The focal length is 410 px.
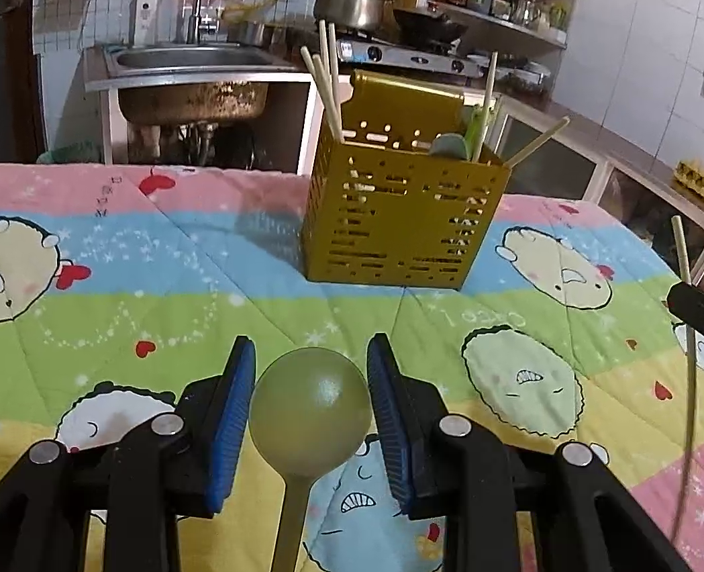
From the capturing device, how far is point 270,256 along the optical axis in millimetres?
358

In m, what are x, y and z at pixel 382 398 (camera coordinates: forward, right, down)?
(0.102, 0.008, 0.028)

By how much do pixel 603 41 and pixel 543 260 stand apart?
1.852m

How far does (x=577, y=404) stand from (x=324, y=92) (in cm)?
33.0

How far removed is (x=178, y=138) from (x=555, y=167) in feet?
4.693

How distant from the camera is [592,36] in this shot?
5.019 ft

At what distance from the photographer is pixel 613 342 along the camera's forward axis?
1.174 feet

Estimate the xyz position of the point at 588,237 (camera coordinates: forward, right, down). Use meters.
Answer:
(0.522, 0.340, -0.061)

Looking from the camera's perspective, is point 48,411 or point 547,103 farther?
point 547,103

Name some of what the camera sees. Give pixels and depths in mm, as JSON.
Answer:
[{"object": "pale green spoon", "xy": [310, 417], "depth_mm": 110}, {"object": "cartoon-print quilt", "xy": [8, 343], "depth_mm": 215}, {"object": "yellow slotted utensil holder", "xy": [404, 229], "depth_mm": 335}]

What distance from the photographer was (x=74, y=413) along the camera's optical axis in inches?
7.95

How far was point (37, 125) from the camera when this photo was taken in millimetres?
1090

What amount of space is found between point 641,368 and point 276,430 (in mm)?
386

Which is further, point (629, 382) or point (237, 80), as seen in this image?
point (237, 80)

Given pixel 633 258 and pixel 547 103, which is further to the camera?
pixel 547 103

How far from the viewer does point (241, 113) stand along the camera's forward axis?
1067mm

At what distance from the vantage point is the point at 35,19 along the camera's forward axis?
2.789 feet

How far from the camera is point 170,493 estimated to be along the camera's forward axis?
0.209 feet
